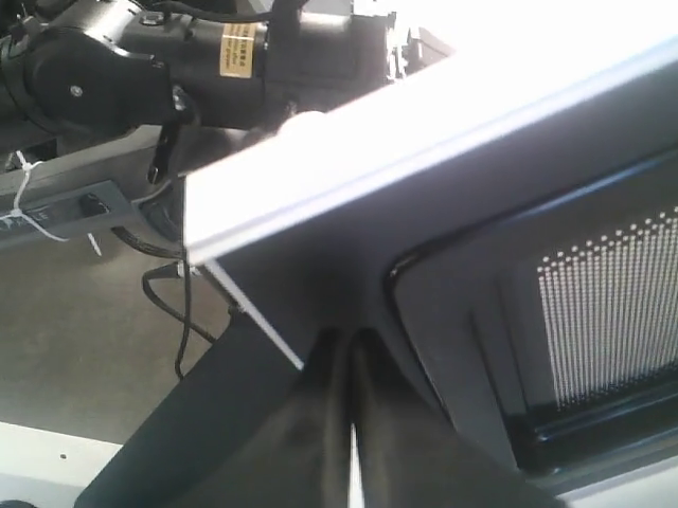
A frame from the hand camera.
Estimate how far from the lens the spot at pixel [285, 416] is.
a. 3.2 inches
b. 4.9 inches
c. 7.7 inches
a
Work out how far the spot at pixel [285, 88] is from the camera's viewpoint.
a. 17.8 inches
b. 10.9 inches
b
What's the straight distance from the spot at pixel [158, 94] over to the spot at pixel [177, 78]?
0.5 inches.
Is it the spot at pixel [372, 366] or the spot at pixel [497, 476] that's closer to the camera?
a. the spot at pixel [497, 476]
b. the spot at pixel [372, 366]
a
